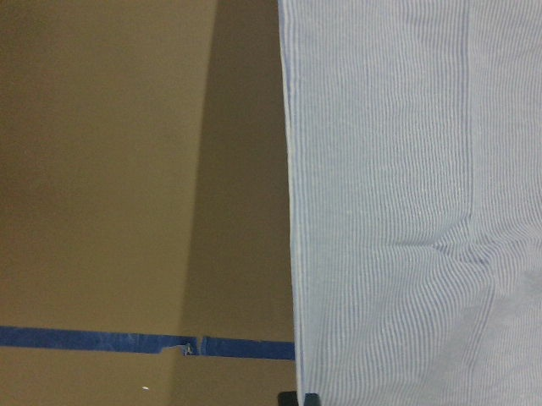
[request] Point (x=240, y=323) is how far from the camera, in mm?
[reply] 217 millimeters.
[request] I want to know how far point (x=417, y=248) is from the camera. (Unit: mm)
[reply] 231 millimeters.
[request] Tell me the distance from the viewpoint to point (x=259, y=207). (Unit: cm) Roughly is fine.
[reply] 22 centimeters.
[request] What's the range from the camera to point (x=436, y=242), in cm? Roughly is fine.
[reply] 23 centimeters.
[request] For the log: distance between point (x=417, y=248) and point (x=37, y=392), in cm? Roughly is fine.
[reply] 22 centimeters.
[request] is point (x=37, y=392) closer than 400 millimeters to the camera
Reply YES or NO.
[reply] YES.
